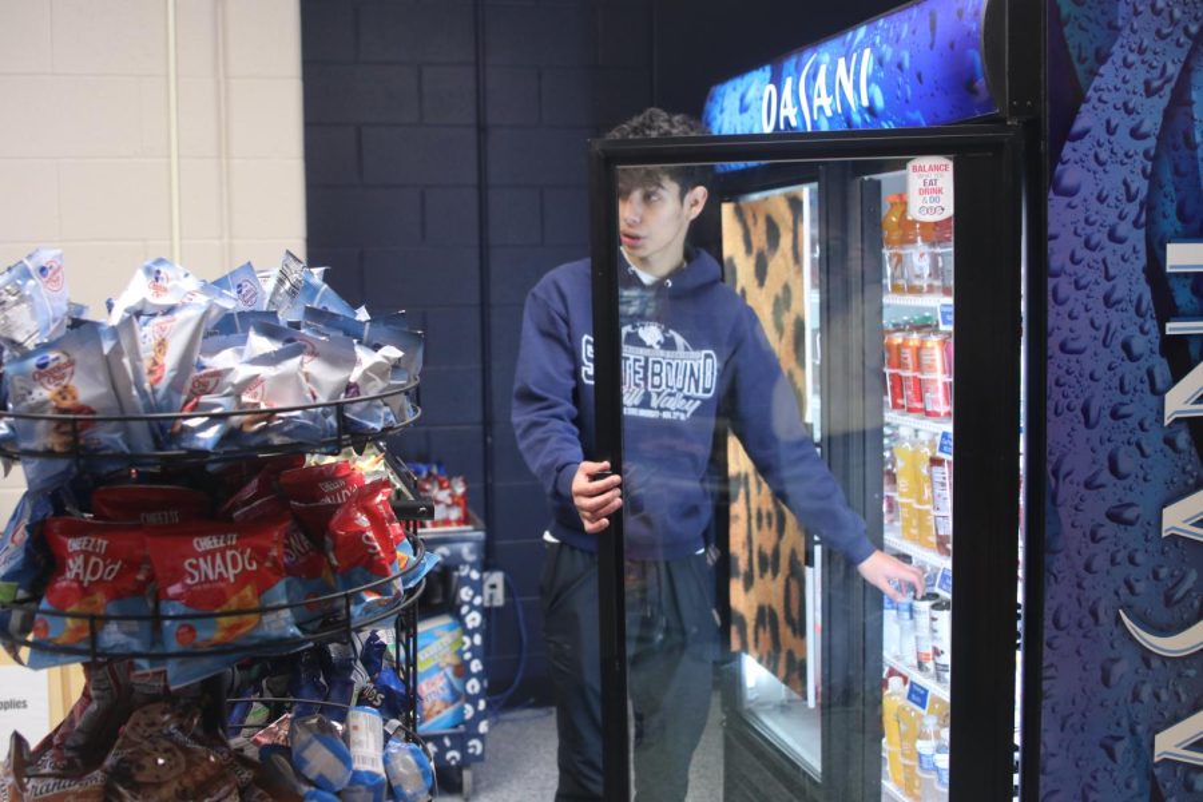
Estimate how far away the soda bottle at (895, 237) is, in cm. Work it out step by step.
Edge pixels: (893, 193), (894, 293)
True size ≈ 23.3 cm
Size in the image = √((894 − 893)² + (293 − 193)²) = 100 px
Focal length ≈ 1330 px
Depth = focal length × true size ÷ size in the image = 1330 × 23.3 ÷ 100 = 309.9 cm
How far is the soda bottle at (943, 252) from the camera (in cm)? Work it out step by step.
Edge pixels: (945, 219), (944, 296)
True size ≈ 17.6 cm
Size in the image = √((945 − 944)² + (296 − 219)²) = 77 px
Depth = focal length × true size ÷ size in the image = 1330 × 17.6 ÷ 77 = 304.0 cm
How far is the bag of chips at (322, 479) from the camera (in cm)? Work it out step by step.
Edge pixels: (281, 492), (365, 478)
True size ≈ 8.3 cm
Size in the image = √((365 − 281)² + (492 − 478)²) = 85 px
Depth = focal length × true size ÷ size in the image = 1330 × 8.3 ÷ 85 = 129.9 cm
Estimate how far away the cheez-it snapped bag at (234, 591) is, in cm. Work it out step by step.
Edge pixels: (192, 523), (207, 677)
True size ≈ 13.7 cm
Size in the image = √((207 − 192)² + (677 − 523)²) = 155 px
Depth = focal length × true size ÷ size in the image = 1330 × 13.7 ÷ 155 = 117.6 cm
